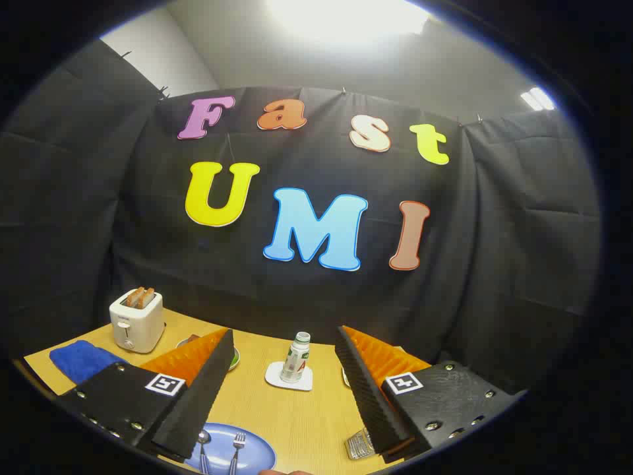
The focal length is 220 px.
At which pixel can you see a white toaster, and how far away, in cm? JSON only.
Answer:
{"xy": [136, 321], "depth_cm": 38.2}

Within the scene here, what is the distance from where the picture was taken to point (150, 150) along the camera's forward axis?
2.622 ft

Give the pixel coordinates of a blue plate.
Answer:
[250,450]

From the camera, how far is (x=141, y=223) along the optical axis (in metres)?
0.779

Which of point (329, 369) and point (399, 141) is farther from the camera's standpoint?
point (399, 141)

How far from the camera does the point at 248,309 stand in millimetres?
759

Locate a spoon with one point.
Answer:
[203,441]

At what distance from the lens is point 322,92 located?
0.800m

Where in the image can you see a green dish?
[235,359]

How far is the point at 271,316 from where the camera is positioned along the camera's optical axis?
2.485 feet

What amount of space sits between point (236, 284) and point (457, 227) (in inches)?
35.59

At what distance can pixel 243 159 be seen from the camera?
78.7 cm

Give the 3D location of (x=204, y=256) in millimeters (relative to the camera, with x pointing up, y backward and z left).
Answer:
(-86, -768, 438)

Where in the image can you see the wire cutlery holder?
[359,444]

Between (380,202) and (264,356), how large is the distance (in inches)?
29.17

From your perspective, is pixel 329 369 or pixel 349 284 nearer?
pixel 329 369

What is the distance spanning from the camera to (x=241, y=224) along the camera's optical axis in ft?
2.537

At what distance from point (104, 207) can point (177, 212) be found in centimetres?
51.4

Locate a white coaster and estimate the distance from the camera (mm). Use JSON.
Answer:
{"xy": [275, 376], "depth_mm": 489}

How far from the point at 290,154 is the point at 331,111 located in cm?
31.2

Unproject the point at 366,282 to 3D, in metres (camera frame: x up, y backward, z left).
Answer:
(-0.183, -0.758, -0.184)

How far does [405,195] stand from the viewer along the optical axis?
0.771 metres

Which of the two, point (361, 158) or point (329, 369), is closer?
point (329, 369)
